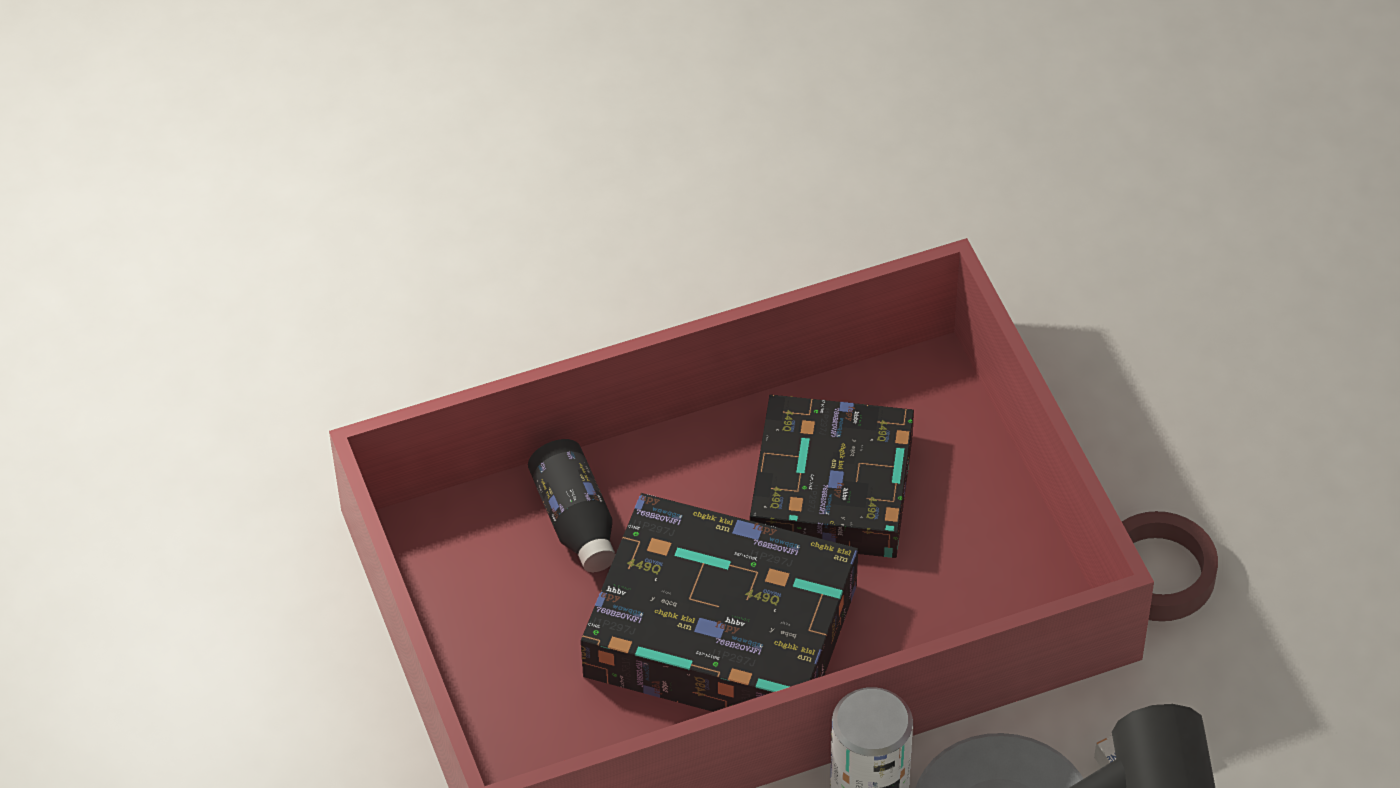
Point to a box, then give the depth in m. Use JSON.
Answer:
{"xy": [834, 471], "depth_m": 3.271}

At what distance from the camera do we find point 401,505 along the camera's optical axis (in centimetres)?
330.5

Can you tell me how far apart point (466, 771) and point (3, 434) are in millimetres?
631

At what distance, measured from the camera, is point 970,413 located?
3.359 meters

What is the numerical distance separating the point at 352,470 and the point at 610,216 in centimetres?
45.3

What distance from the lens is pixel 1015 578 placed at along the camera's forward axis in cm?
324.9

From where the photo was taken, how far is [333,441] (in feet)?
10.510

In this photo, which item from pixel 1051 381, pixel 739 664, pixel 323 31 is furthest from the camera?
pixel 323 31

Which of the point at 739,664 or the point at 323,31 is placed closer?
the point at 739,664

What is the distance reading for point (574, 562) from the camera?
326.6 centimetres

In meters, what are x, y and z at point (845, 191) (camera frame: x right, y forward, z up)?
(0.138, 3.523, 0.193)

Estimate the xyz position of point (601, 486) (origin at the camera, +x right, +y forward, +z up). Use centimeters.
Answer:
(-8.8, 331.5, -8.3)

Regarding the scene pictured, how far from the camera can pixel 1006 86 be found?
141.77 inches

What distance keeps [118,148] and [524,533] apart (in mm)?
610

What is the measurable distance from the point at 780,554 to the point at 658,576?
0.107 meters

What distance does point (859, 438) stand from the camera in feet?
10.802

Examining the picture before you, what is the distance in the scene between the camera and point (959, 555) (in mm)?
3265
